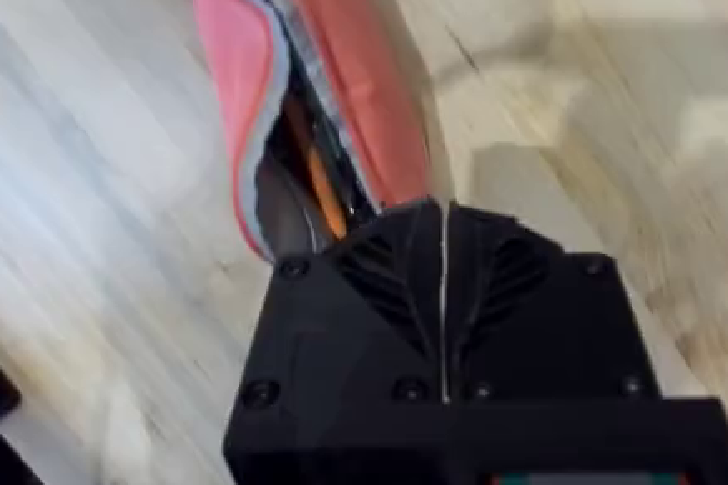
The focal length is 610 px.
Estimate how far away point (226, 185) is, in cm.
38.4
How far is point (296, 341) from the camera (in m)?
0.142
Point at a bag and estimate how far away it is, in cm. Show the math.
Position in the image: (319, 113)
Edges: (212, 75), (381, 26)
Span in pixels = sqrt((381 - 212)^2 + (75 - 26)^2) = 176 px
Real span: about 8.5 cm
Depth = focal length * real span / span in pixels = 610 * 8.5 / 176 = 29.5 cm
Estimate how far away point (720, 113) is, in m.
0.333
